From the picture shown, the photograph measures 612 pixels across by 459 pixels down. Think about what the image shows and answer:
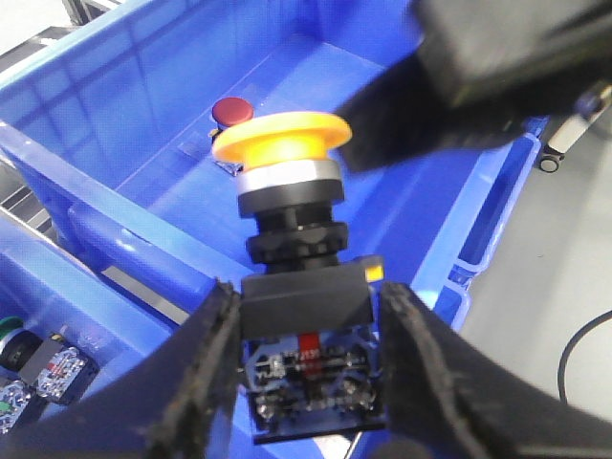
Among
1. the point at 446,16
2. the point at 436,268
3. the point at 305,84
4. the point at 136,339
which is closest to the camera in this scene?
the point at 446,16

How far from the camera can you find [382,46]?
0.580 metres

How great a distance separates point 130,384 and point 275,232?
0.189 ft

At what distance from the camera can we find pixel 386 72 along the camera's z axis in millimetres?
180

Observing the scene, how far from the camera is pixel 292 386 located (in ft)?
0.379

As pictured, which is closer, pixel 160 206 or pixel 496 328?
pixel 160 206

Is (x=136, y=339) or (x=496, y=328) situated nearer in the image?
(x=136, y=339)

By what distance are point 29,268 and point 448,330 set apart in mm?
221

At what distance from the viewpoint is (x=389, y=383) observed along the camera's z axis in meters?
0.103

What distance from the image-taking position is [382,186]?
1.637 ft

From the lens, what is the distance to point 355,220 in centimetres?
47.1

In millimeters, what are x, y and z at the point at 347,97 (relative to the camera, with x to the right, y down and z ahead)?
(49, -136, 567)

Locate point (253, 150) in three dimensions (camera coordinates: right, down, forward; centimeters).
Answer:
(-1.4, -1.5, 12.1)

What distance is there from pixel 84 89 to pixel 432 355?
36.8 centimetres

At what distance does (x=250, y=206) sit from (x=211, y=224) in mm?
337

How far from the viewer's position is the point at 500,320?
3.451 feet

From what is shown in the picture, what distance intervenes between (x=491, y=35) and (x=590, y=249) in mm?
1261

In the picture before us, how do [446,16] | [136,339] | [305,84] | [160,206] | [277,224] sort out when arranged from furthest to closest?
[305,84]
[160,206]
[136,339]
[277,224]
[446,16]

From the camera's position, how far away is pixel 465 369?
73 mm

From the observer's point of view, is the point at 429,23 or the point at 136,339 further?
the point at 136,339

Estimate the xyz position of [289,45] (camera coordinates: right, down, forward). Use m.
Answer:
(-0.023, -0.215, 0.618)

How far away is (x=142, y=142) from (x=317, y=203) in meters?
0.383

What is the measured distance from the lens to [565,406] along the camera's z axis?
0.205ft
